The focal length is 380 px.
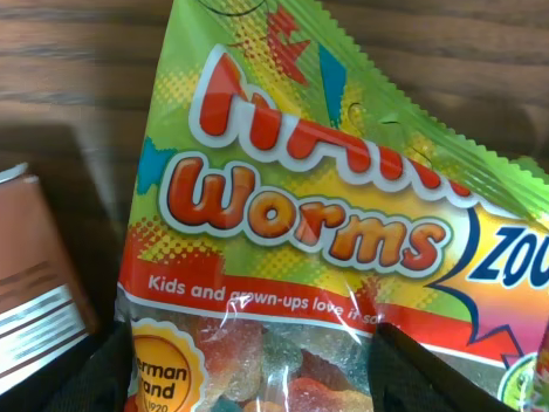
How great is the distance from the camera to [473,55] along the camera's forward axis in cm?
11.0

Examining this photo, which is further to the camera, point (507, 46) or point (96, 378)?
point (507, 46)

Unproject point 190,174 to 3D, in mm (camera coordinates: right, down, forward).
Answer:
(-18, -6, 78)

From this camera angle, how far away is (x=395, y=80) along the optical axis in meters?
0.108

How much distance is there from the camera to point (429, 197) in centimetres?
8.8

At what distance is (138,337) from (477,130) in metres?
0.110

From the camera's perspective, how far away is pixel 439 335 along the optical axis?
0.094 meters

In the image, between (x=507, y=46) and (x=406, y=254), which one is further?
(x=507, y=46)

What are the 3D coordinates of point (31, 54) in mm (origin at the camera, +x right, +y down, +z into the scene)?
(-62, -38, 92)

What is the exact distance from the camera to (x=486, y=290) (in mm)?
94

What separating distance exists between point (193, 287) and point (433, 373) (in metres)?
0.049

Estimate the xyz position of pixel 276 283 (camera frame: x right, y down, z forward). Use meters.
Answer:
(0.000, 0.017, 0.084)

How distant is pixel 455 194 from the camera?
89 millimetres

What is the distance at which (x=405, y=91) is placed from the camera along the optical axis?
0.360 feet

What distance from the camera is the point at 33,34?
9.0 centimetres

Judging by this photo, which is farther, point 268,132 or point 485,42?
point 485,42

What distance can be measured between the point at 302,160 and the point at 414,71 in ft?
0.168

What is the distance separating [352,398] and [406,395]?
0.069ft

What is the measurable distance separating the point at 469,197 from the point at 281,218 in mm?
44

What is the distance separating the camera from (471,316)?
0.310 feet

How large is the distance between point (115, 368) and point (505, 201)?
3.88 inches
